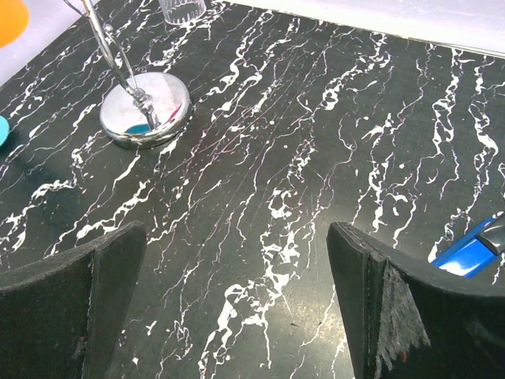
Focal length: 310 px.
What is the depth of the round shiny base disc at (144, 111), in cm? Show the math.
Real size: about 13.8 cm
Edge pixels: (105, 131), (187, 90)
Size in the image = sqrt((187 - 105)^2 + (131 - 90)^2) = 92 px
Distance = focal length * real size / size in the image = 310 * 13.8 / 92 = 46.5 cm
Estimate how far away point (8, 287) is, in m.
0.067
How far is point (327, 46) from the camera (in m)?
0.531
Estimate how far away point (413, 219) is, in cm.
36.7
